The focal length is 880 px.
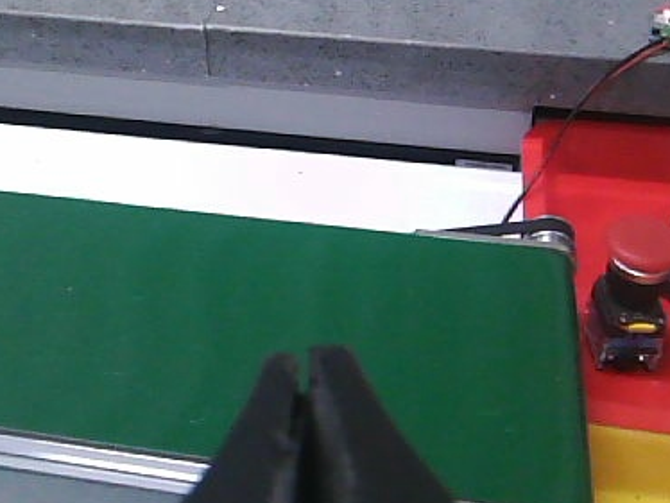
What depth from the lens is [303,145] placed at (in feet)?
2.08

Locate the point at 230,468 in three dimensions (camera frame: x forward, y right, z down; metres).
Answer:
(0.086, -0.010, 0.021)

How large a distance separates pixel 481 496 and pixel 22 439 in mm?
179

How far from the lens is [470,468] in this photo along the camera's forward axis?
1.136ft

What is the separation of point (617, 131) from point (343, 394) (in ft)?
1.72

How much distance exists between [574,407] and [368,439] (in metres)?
0.30

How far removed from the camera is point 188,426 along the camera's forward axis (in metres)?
0.36

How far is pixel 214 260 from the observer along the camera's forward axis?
433 mm

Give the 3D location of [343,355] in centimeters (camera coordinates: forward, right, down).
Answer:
(11.1, 0.1, 1.3)

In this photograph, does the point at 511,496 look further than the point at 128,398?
No

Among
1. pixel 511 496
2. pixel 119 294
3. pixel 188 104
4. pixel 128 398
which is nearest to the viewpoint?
pixel 511 496

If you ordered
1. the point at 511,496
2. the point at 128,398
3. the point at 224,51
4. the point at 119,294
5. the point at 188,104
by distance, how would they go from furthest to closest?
the point at 188,104 > the point at 224,51 > the point at 119,294 > the point at 128,398 > the point at 511,496

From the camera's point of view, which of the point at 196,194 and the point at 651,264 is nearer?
the point at 651,264

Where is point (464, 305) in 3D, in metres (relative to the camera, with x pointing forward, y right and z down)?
(0.412, 0.060, 0.024)

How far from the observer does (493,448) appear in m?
0.35

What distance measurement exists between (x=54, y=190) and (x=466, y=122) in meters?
0.28

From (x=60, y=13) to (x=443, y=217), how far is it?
29.2cm

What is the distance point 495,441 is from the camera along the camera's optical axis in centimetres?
35.6

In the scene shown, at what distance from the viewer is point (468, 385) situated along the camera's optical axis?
37.7cm

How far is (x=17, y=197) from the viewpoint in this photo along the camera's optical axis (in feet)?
1.54

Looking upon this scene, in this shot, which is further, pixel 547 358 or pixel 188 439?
pixel 547 358

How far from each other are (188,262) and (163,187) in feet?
0.58

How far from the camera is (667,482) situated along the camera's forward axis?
1.359 ft
